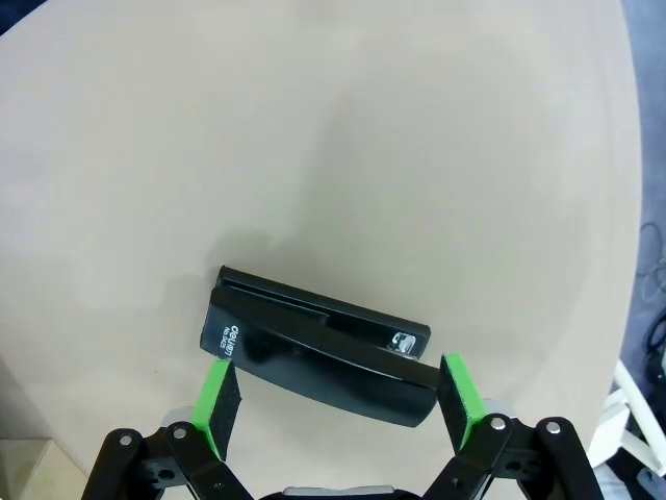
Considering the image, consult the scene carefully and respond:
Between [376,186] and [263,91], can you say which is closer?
[263,91]

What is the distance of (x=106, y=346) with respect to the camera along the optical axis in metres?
0.19

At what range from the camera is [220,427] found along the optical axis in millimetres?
107

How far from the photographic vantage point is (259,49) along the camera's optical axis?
141 mm

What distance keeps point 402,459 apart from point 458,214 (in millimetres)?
187

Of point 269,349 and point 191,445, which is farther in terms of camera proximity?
point 269,349

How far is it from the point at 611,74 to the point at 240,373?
0.28m

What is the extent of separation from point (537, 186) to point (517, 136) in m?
0.03

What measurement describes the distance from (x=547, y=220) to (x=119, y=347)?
255 mm

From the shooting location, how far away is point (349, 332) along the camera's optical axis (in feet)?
0.62

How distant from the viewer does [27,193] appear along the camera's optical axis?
0.15 metres

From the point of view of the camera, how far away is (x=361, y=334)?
7.51 inches

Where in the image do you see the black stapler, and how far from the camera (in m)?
(322, 350), 0.153 m

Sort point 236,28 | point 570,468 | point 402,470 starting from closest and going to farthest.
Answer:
1. point 570,468
2. point 236,28
3. point 402,470

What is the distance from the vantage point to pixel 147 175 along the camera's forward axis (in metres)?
0.16

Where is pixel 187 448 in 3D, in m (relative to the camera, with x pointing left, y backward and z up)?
(0.038, -0.084, -0.050)

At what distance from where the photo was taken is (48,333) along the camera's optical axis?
7.28 inches

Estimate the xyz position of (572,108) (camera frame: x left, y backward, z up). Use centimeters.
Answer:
(-12.5, -16.0, 7.8)
